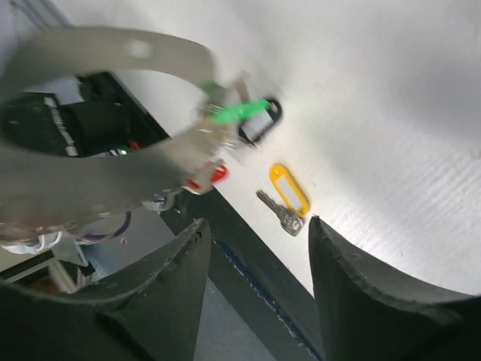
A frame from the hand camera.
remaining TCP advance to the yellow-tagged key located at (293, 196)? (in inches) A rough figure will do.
3 in
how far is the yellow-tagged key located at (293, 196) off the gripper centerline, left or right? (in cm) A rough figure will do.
right 3 cm
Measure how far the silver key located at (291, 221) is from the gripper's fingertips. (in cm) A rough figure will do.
14 cm
